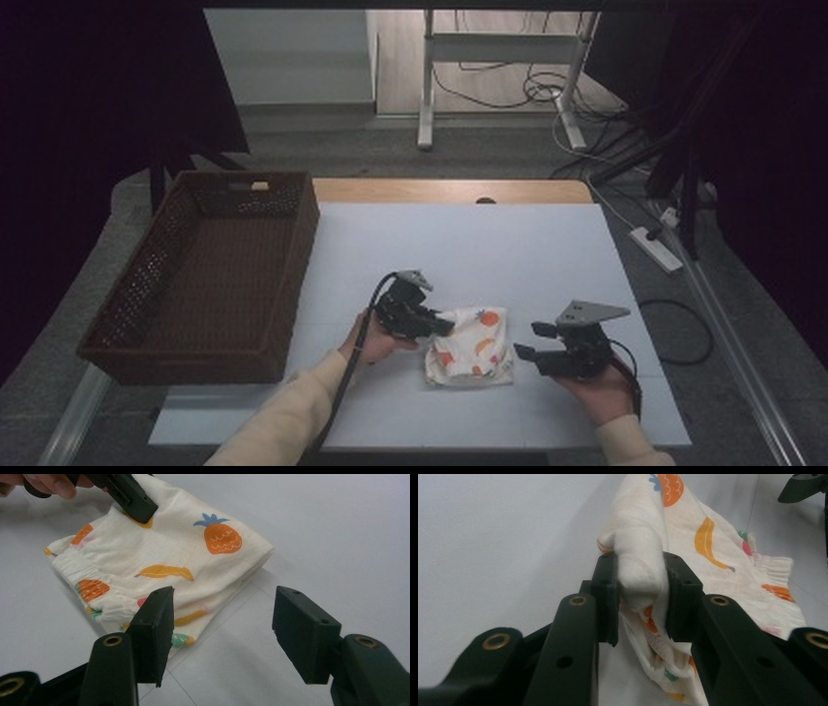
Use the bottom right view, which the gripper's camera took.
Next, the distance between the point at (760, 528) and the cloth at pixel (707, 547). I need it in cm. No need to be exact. 13 centimeters
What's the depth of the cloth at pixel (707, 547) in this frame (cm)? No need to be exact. 13 centimeters
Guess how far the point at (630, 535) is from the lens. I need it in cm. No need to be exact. 9 centimeters
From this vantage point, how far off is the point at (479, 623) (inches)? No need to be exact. 4 inches
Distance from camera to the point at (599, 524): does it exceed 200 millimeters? no
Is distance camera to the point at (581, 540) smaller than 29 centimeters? yes
